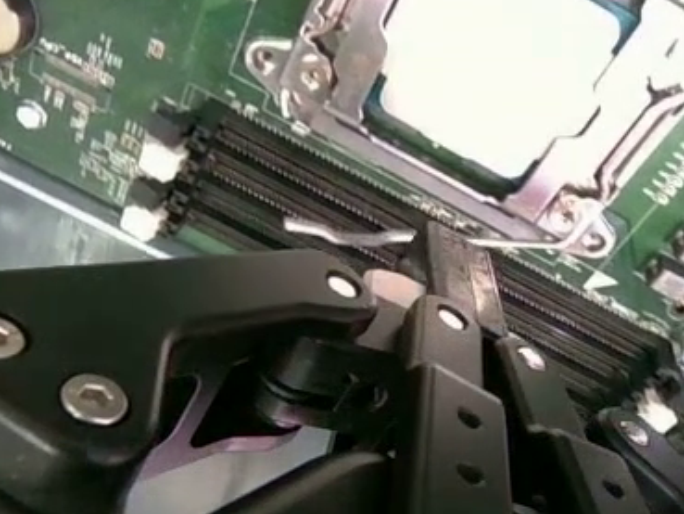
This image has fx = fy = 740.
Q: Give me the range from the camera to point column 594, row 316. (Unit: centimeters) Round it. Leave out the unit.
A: 20
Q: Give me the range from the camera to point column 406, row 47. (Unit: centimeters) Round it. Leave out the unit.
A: 17
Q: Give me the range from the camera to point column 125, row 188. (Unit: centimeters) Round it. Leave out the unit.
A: 22
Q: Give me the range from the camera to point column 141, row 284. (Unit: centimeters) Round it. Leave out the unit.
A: 10
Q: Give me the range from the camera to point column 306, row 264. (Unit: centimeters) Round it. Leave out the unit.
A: 12
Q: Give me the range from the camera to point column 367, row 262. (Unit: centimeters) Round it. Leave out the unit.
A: 21
